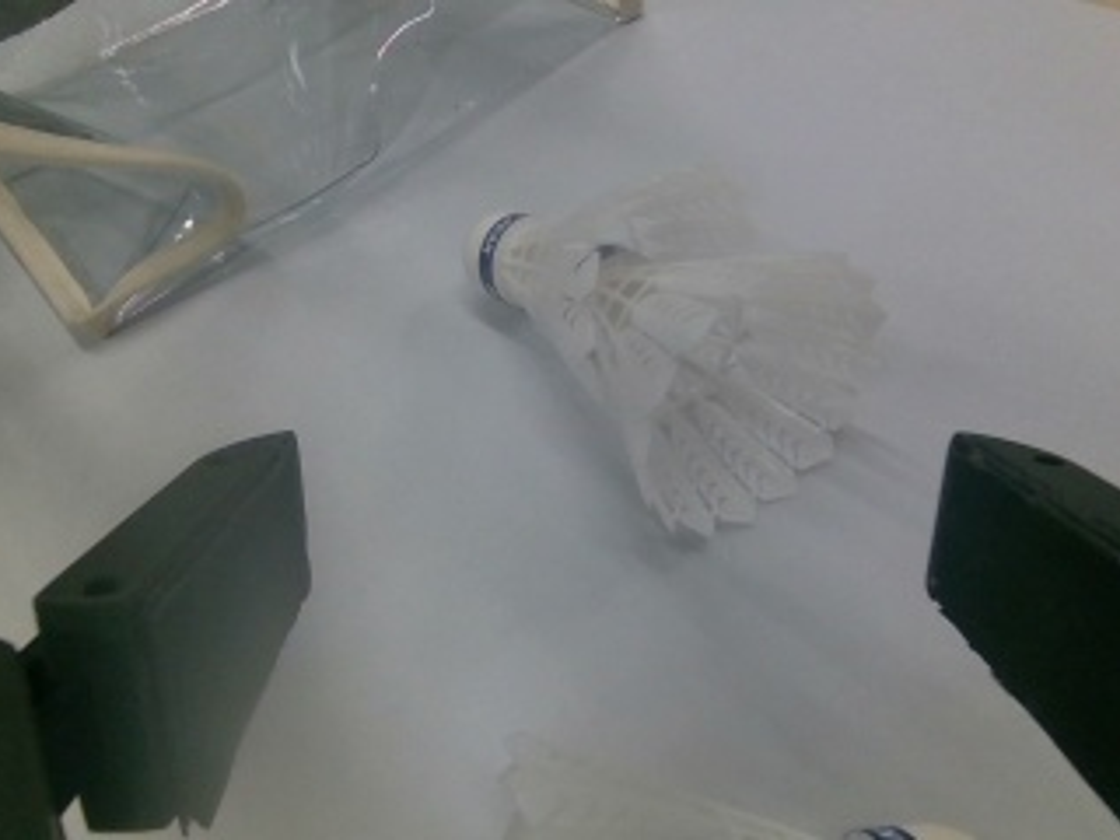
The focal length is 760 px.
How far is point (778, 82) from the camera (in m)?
0.267
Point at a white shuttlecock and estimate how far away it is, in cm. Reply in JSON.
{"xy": [705, 330], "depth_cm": 15.4}
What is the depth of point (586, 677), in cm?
15.9
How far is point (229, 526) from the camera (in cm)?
7.8
